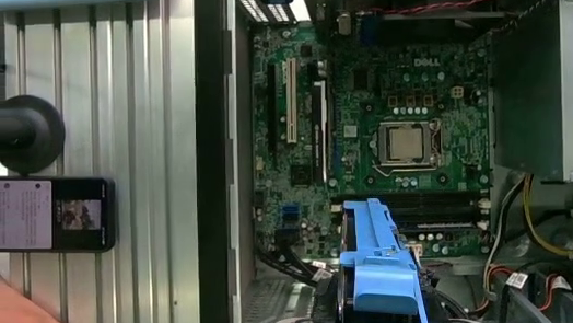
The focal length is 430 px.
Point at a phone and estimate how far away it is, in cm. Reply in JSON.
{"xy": [66, 215], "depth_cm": 45.2}
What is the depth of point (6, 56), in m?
0.466
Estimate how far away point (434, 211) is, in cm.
44.1
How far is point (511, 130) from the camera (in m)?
0.412
